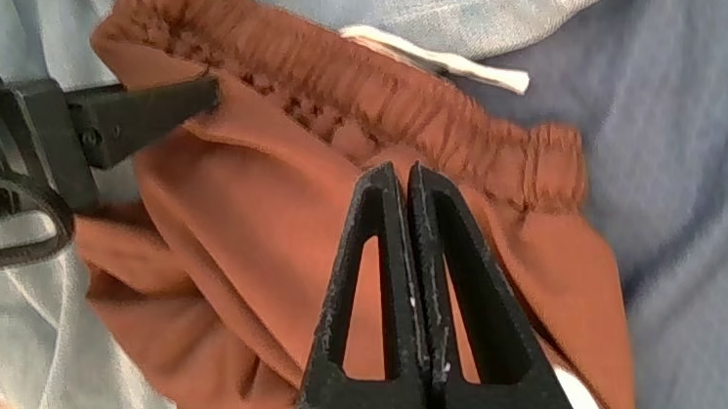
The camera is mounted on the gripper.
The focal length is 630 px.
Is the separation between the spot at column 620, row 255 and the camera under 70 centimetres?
yep
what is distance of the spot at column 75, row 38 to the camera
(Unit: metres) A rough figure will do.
0.34 metres
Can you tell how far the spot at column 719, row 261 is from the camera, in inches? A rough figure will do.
11 inches
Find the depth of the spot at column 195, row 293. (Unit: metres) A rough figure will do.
0.34 metres
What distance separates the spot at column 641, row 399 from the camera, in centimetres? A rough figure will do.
31 centimetres
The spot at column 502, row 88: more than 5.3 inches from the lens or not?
yep
